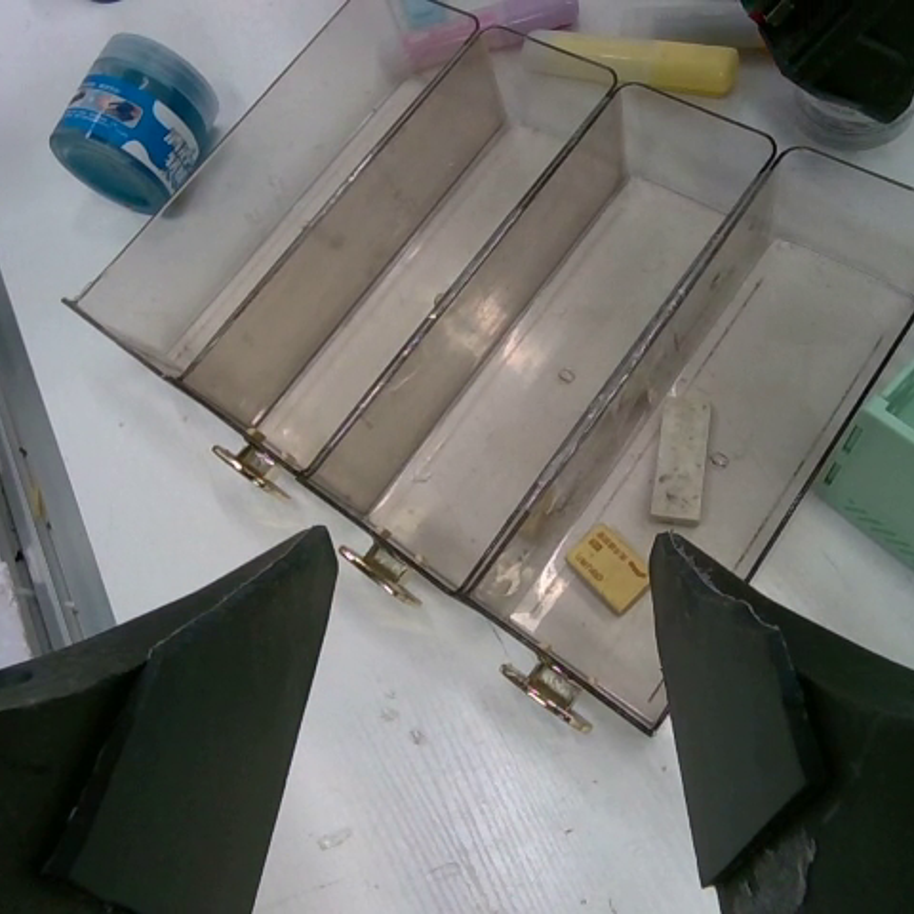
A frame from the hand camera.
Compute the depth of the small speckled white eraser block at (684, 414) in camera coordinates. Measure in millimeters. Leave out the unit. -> 319
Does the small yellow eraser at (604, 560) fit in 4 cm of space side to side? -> Yes
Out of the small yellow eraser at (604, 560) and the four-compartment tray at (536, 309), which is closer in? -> small yellow eraser
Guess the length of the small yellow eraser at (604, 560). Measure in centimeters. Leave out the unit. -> 3.1
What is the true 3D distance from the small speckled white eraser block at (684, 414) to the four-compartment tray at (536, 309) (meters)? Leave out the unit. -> 0.095
